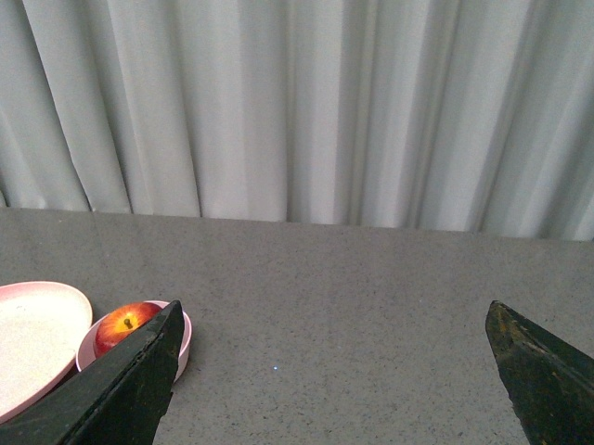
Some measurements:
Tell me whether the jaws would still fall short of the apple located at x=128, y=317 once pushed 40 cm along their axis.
no
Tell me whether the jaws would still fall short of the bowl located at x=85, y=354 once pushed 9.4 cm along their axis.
yes
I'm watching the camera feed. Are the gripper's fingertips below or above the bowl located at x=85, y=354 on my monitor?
above
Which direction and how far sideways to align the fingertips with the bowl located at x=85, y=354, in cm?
left by 24.0 cm
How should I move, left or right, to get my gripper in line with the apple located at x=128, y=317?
left
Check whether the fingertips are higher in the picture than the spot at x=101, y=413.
yes
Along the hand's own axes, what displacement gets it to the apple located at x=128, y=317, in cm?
left by 19.2 cm, then down by 21.6 cm, then forward by 22.0 cm
